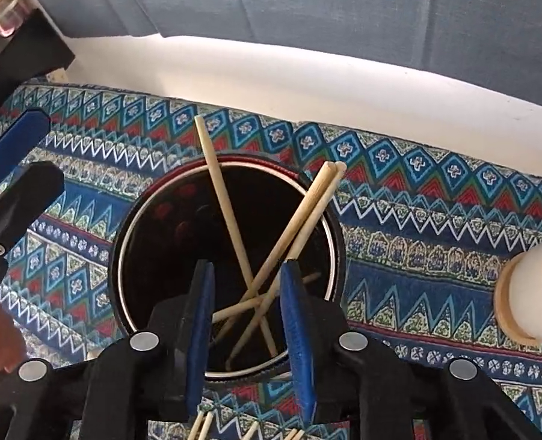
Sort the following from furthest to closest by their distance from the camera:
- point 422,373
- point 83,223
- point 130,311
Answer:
point 83,223
point 130,311
point 422,373

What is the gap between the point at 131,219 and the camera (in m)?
0.170

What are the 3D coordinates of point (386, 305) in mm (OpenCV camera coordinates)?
(96, 72, 291)

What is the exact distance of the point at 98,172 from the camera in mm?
388

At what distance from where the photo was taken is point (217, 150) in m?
0.369

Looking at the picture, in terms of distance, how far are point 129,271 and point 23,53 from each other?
56.0cm

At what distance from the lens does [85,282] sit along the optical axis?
341mm

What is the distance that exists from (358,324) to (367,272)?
0.145ft

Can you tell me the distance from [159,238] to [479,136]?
0.395 metres

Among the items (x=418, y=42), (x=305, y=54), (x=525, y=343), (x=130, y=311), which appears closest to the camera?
(x=130, y=311)

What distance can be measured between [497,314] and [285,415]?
0.630 feet

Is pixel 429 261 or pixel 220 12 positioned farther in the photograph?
pixel 220 12

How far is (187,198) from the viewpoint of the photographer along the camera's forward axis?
0.188m

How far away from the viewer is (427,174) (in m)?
0.322

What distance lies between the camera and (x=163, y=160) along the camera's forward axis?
14.85 inches

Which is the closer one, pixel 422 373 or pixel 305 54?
pixel 422 373

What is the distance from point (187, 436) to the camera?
27.4 centimetres

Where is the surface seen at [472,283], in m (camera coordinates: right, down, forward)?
(0.174, 0.058, 0.283)

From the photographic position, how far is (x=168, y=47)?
0.473 metres

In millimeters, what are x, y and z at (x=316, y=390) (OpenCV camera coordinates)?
(10, 37, 74)

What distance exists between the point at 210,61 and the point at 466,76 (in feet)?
1.092

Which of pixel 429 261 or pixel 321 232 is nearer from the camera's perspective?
pixel 321 232

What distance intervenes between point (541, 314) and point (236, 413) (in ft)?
0.813
